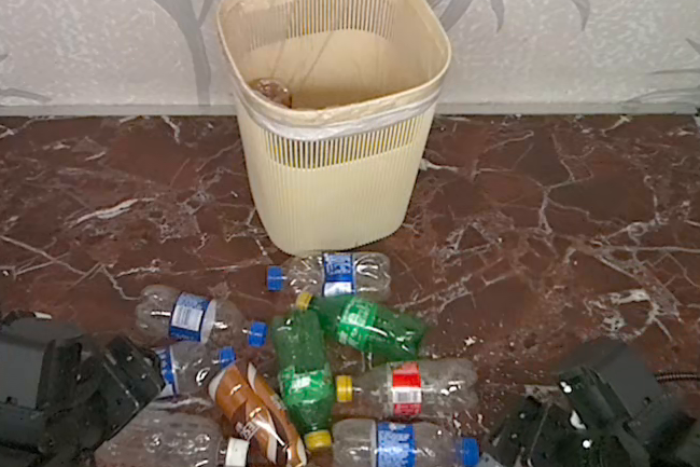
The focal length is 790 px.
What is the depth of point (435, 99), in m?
0.892
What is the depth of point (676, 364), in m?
0.968
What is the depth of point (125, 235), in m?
1.097
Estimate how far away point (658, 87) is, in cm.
127.1
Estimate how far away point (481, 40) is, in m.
1.195
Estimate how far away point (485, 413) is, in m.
0.928
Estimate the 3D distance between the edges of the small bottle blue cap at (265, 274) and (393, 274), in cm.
16.5
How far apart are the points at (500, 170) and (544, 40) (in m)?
0.212
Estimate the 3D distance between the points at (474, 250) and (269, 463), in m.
0.406
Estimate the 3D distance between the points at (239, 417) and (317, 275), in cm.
22.3
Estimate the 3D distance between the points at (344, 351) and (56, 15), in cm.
63.1
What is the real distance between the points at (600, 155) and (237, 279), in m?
0.581
